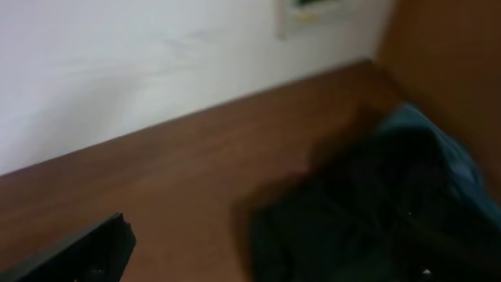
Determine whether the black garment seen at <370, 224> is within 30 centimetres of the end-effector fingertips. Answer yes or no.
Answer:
No.
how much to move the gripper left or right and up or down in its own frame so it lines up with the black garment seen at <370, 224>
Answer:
Right: 15.8 centimetres, down: 22.5 centimetres.
